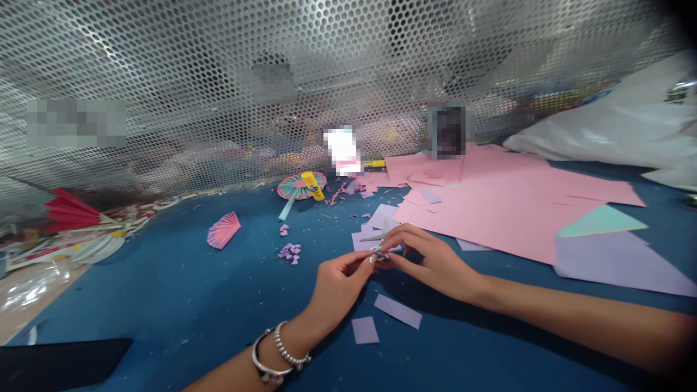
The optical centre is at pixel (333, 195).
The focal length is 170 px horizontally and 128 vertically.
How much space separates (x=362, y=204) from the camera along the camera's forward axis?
14.94 inches

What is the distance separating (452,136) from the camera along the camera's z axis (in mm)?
419

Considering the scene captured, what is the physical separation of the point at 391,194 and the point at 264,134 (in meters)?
0.36

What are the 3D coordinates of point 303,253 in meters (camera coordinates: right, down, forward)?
(-0.055, 0.139, 0.310)

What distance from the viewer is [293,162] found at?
51.5 cm

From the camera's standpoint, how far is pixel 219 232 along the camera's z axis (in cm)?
38.5

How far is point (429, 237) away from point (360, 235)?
0.419 feet

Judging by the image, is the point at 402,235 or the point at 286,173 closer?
the point at 402,235

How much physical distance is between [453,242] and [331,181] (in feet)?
1.05

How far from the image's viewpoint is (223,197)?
0.53 m

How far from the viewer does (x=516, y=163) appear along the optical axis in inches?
15.21

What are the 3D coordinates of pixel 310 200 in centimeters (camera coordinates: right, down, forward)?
(-5.8, 1.7, 42.8)

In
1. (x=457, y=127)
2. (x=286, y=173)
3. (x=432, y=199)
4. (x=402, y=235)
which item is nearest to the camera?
(x=402, y=235)

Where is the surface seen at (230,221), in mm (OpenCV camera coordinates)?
(-250, 82, 412)

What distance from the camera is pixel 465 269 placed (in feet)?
0.62

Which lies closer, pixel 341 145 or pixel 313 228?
pixel 313 228

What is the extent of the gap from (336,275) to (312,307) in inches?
2.05

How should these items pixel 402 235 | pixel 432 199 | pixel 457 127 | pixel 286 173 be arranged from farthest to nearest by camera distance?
pixel 286 173 > pixel 457 127 > pixel 432 199 > pixel 402 235

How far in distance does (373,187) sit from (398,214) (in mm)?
114

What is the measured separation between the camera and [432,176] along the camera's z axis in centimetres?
39.8

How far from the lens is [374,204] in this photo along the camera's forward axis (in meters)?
0.37

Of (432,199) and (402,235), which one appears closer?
(402,235)

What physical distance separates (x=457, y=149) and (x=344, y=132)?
11.23 inches
